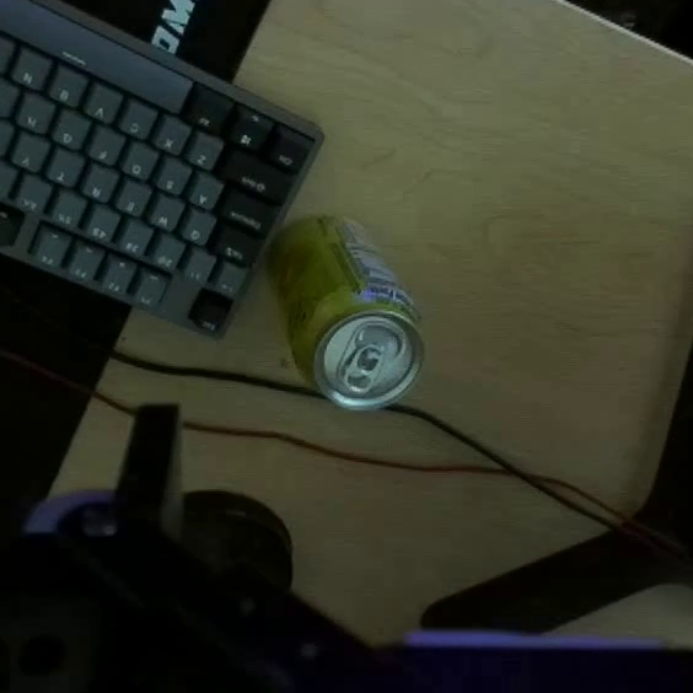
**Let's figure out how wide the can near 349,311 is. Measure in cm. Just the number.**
6.5

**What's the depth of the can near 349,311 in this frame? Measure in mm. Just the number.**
429

